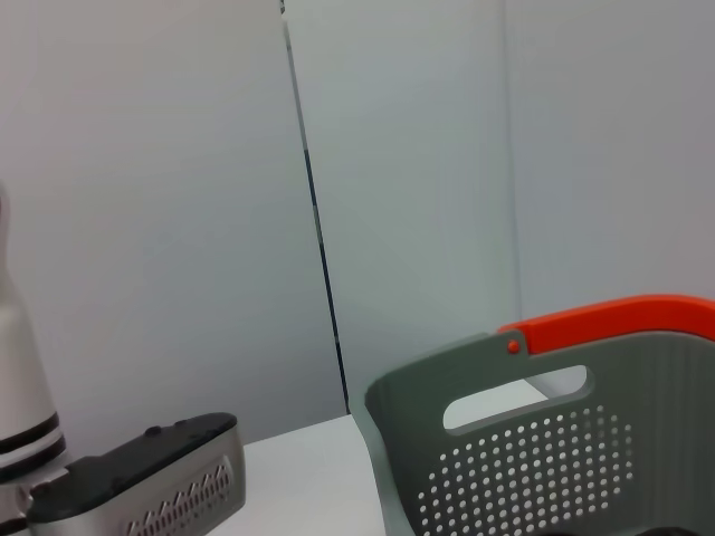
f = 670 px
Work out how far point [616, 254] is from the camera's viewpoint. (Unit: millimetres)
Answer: 634mm
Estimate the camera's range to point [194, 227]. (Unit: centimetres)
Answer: 71.1cm
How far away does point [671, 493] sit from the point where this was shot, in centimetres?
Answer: 51.6cm
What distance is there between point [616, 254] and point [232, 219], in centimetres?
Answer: 38.5cm
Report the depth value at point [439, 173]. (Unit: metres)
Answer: 0.755m
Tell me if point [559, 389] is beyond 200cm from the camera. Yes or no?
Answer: No
